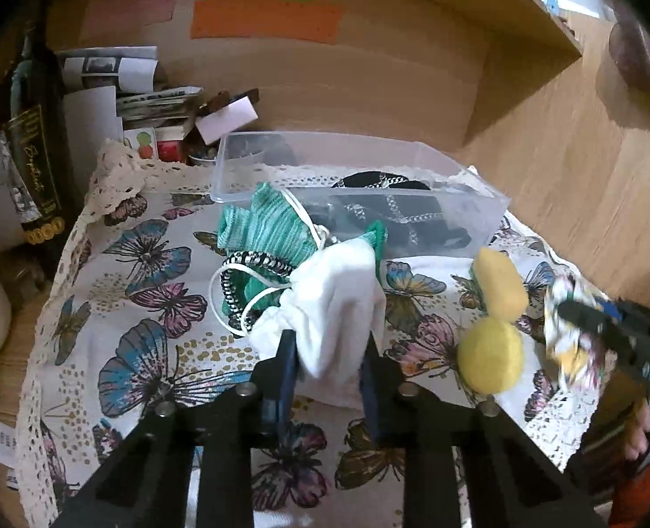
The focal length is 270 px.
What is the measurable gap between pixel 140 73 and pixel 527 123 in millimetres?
558

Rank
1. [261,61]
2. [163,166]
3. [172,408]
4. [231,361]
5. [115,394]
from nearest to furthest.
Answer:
1. [172,408]
2. [115,394]
3. [231,361]
4. [163,166]
5. [261,61]

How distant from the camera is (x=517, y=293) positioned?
174 millimetres

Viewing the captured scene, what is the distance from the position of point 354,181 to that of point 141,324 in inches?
9.63

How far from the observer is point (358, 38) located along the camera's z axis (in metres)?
0.304

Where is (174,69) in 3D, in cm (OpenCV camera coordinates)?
(-20.6, -26.7, 25.6)

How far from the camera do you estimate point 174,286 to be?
0.169m

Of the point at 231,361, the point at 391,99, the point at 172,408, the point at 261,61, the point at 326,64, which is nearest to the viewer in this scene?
the point at 172,408

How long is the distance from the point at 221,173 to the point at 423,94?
1.370 feet

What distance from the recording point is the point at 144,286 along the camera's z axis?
168 mm

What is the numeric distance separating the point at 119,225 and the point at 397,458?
29.8cm

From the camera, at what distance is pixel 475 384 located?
5.01 inches

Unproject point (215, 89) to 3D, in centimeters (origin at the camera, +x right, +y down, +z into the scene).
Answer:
(-15.4, -24.6, 30.1)

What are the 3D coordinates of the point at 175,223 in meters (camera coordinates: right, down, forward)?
(-0.140, -0.039, 0.226)

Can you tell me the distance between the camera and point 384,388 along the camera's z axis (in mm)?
79

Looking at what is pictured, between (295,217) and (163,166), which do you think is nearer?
(295,217)

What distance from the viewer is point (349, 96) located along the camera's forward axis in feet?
1.221

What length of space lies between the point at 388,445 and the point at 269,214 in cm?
11.6

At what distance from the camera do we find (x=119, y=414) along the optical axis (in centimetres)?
8.6

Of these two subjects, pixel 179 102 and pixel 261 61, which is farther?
pixel 261 61

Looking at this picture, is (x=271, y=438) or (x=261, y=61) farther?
(x=261, y=61)

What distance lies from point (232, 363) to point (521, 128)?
1.776ft

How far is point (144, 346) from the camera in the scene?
0.122 metres
